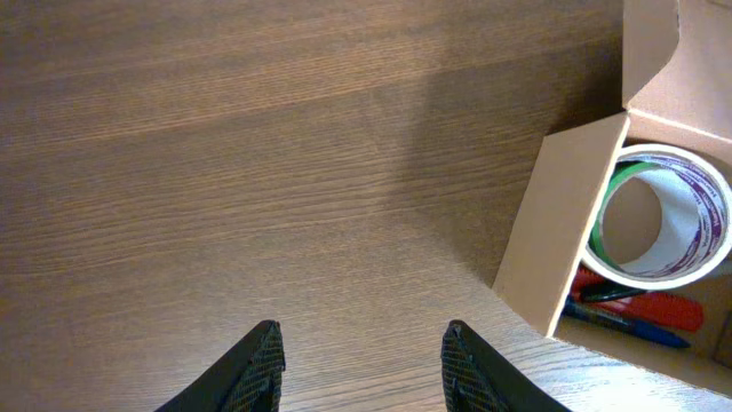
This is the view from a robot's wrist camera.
From the camera's view, which side of the gripper, right or left, is opposite the side the blue pen at (636, 327) is on?
[1] right [2] left
Answer: [2]
If the image is read out row by row starting from the top, is the white tape roll at (692, 245) reached before the blue pen at (636, 327)?
[1] no [2] yes
Answer: [2]
In a left-right flipped copy of this image, is the gripper to the left or right of the blue pen at (636, 327)?
[1] left [2] right
Answer: [2]
